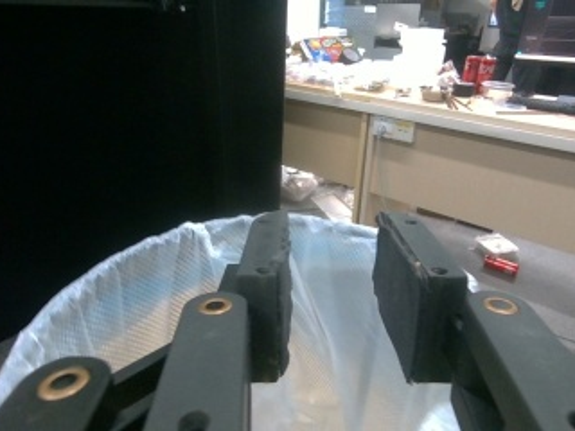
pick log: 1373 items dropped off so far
Operator: Quick check: how far is the spot at pixel 300,42 from the liner at 123,304?
Robot: About 1.818 meters
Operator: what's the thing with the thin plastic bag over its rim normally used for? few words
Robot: holding trash
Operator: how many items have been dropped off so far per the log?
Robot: The log says 1373 items have been dropped off so far.
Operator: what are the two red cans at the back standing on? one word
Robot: table
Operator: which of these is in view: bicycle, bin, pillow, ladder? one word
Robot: bin
